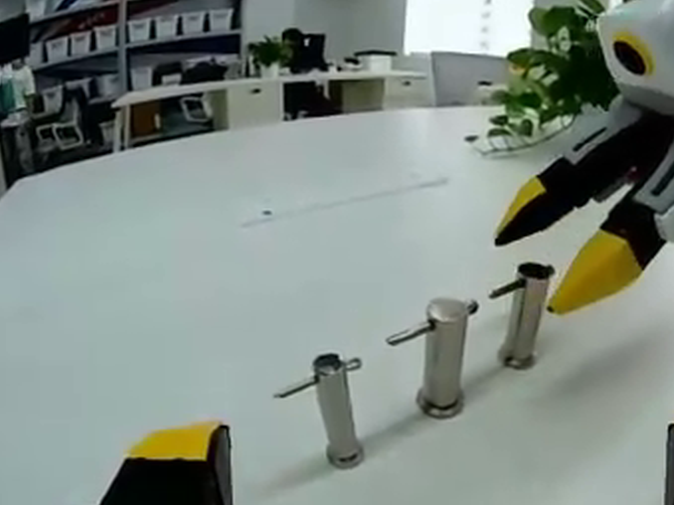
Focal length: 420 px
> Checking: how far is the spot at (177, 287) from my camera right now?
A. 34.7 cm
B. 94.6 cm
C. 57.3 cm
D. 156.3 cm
A
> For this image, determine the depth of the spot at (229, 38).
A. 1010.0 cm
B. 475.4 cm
B
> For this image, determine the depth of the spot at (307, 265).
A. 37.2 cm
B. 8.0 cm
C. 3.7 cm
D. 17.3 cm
A
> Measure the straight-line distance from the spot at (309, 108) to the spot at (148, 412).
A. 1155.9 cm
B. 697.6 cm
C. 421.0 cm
C
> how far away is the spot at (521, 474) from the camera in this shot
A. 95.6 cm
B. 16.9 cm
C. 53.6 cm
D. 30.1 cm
B
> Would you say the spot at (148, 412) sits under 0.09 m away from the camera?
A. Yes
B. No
B
